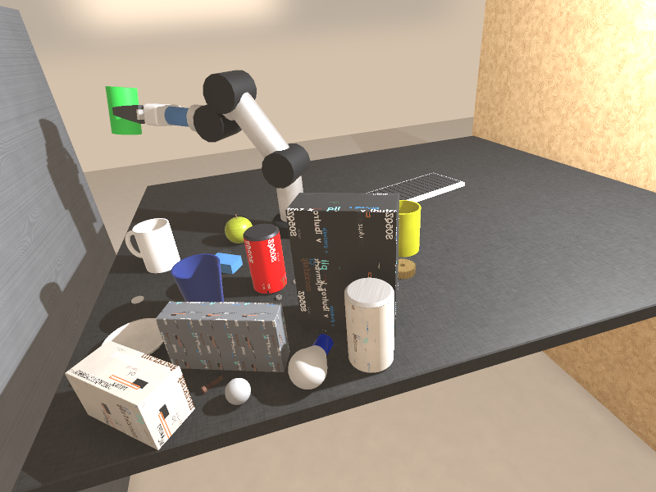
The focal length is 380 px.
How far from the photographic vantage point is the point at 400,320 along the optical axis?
0.62 meters

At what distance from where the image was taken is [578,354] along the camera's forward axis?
134.3 centimetres

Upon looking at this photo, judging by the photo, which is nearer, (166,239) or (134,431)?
(134,431)

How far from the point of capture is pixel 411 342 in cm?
57.7

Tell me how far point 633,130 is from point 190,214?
124.9 centimetres

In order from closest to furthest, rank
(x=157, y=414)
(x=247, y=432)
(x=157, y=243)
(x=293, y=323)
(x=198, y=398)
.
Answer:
1. (x=157, y=414)
2. (x=247, y=432)
3. (x=198, y=398)
4. (x=293, y=323)
5. (x=157, y=243)

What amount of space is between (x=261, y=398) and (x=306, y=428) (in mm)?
893

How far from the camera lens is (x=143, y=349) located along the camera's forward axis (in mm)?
603

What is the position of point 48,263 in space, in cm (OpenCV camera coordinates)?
(-71.9, 4.5, 96.8)

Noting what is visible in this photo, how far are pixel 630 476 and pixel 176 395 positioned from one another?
131.0cm

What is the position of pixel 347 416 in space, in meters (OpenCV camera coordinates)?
(0.068, 0.599, 1.323)

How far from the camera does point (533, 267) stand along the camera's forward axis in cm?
72.8

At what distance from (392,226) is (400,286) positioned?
9.37 inches

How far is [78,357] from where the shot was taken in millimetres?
605

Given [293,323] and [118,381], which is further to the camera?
[293,323]

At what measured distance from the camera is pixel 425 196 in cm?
106.0

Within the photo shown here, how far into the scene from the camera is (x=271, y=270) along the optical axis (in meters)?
0.69
